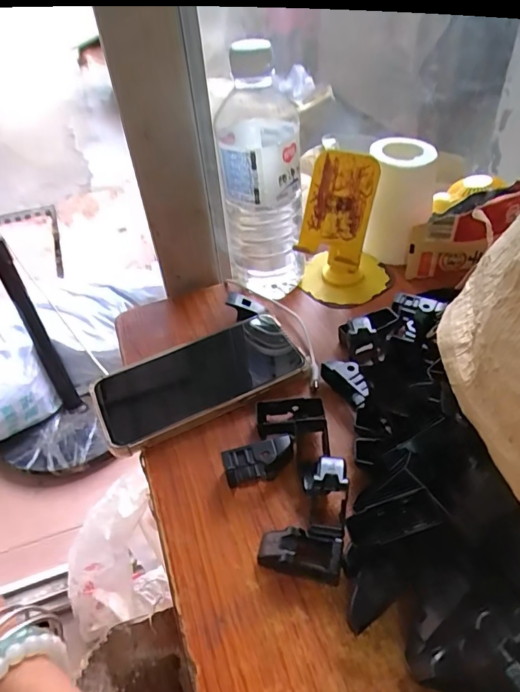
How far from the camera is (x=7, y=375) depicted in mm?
994

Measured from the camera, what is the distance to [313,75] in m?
1.633

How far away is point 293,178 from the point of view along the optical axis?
40.4 cm

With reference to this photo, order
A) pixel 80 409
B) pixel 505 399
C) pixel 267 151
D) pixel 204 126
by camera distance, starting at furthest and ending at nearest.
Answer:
pixel 80 409 → pixel 204 126 → pixel 267 151 → pixel 505 399

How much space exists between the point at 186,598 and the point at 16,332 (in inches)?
37.51

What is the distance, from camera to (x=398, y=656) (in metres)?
0.251

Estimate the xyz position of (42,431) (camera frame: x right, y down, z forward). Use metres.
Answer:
(-0.492, 0.193, 1.079)

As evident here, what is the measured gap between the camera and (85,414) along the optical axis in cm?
111.5

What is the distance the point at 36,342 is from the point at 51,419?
0.187 metres

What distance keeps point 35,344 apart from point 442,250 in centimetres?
89.1

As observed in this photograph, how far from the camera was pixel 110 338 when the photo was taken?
1143mm

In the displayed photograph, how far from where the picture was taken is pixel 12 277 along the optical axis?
3.159 feet

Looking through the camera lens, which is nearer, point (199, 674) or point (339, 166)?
point (199, 674)

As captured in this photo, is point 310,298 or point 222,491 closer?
point 222,491

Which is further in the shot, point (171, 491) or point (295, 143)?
point (295, 143)

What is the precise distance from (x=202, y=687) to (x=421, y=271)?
0.396 metres

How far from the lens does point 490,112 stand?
102.0cm

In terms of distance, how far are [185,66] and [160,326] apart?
0.714ft

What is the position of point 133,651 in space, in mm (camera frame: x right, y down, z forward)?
(-77, 186, 290)

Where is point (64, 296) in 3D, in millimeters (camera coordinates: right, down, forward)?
(-467, -119, 1140)

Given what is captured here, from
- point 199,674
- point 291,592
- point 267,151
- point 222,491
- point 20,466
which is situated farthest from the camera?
point 20,466

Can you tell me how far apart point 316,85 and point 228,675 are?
1779 mm

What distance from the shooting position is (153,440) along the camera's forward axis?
352 millimetres
